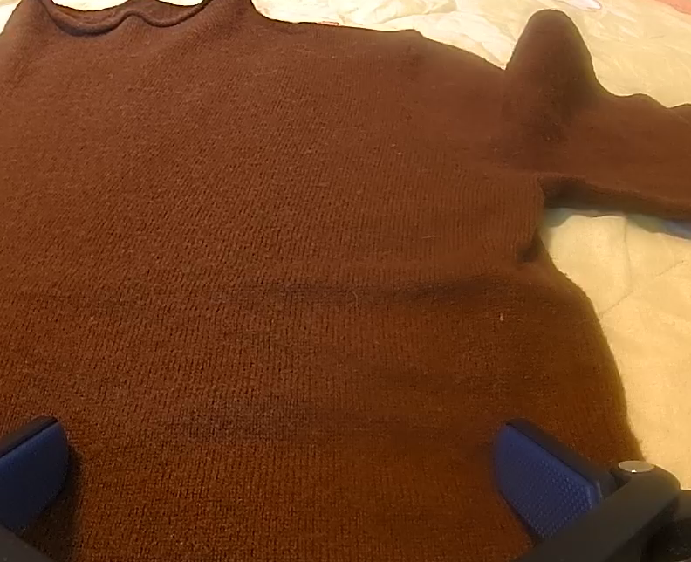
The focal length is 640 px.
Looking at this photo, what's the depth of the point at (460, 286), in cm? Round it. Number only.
19
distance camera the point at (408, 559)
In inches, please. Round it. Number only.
5
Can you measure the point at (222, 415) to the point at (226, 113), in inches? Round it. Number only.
7
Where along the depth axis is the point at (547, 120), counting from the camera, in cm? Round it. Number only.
27
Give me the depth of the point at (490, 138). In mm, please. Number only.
268
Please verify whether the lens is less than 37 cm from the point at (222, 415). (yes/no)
yes
